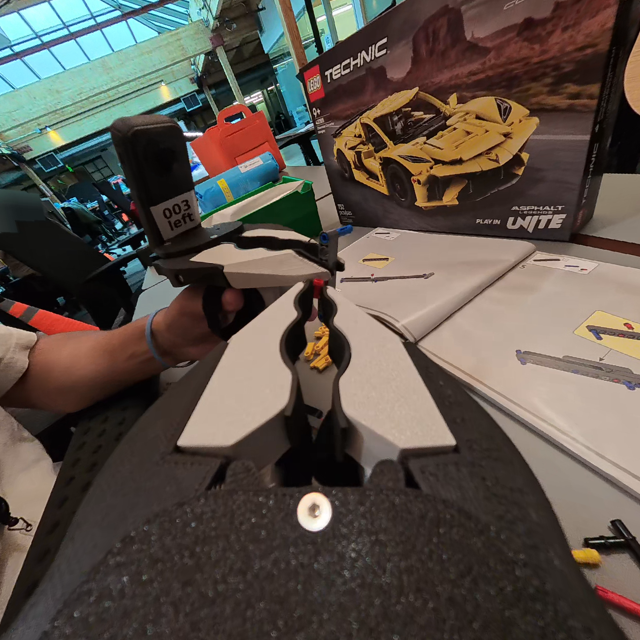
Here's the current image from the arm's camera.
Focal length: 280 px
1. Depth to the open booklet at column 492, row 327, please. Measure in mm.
258
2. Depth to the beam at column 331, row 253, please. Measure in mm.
149
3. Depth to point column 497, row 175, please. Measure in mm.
326
